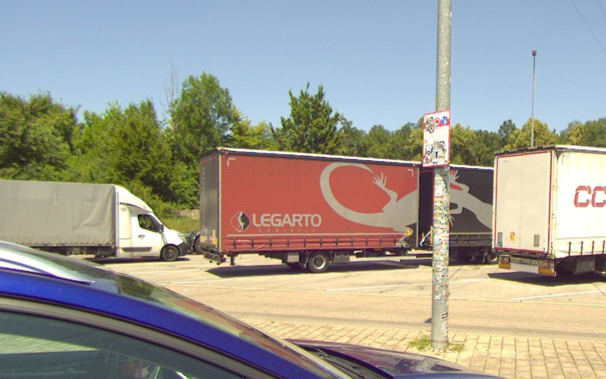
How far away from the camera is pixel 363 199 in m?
19.9

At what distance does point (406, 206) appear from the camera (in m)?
20.7

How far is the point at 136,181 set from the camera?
114 ft

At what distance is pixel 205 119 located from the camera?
42140 millimetres

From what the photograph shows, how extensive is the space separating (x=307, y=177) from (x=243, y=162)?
2298 millimetres

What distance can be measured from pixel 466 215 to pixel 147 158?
2409 cm

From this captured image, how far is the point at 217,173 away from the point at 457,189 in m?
9.76

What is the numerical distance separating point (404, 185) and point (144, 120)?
79.2 feet

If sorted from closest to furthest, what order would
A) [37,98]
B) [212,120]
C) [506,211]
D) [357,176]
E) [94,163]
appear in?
1. [506,211]
2. [357,176]
3. [94,163]
4. [212,120]
5. [37,98]

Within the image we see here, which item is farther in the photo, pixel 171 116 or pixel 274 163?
pixel 171 116

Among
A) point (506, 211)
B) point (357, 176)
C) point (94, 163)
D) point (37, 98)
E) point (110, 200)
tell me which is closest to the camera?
point (506, 211)

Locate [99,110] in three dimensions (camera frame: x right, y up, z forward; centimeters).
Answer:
(-1614, 596, 4692)

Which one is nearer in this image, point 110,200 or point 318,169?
point 318,169

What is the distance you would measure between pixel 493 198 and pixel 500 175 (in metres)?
0.75

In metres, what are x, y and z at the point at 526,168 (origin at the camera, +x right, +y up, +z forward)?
(6.78, 0.63, 15.93)

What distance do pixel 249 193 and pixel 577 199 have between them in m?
10.3

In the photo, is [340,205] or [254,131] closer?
[340,205]

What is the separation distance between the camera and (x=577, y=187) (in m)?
15.5

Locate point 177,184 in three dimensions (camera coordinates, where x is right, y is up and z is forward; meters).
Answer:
(-9.16, 0.23, 42.07)

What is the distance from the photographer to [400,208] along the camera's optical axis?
67.1ft

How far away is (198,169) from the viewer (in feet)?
64.6

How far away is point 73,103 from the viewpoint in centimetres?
4962

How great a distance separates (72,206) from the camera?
2279cm
